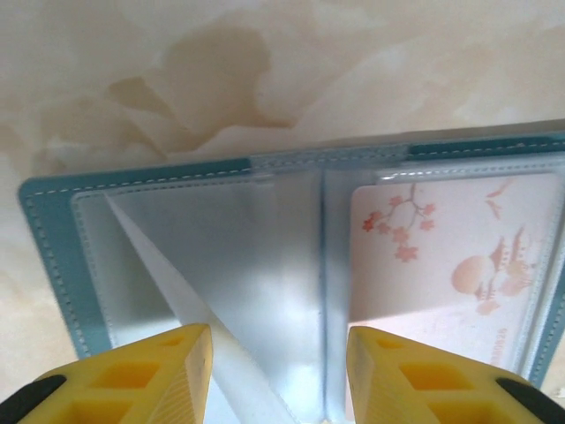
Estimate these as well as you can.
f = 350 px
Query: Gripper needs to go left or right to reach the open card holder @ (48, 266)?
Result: Left.
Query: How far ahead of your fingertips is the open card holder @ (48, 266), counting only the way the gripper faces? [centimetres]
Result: 1.4 cm.
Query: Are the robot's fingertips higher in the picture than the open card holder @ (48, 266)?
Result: No.
